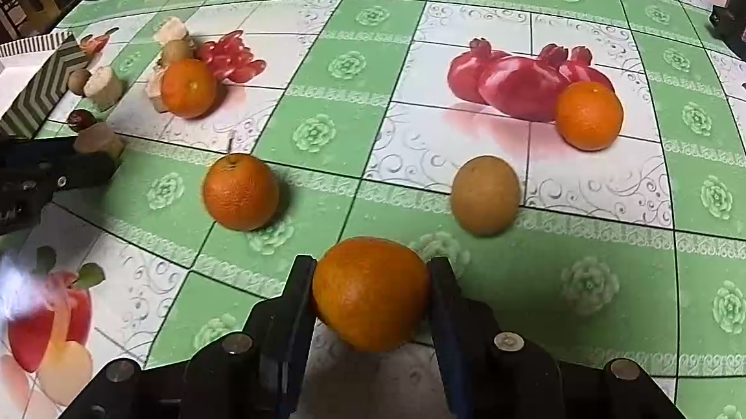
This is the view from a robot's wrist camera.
Input: More than 5.1 centimetres wide: is that true of the tan fruit near (x=486, y=185)?
Output: no
Input: Of the tan fruit near (x=486, y=185) and the orange near (x=371, y=285), which is a longer way from the camera?
Output: the tan fruit
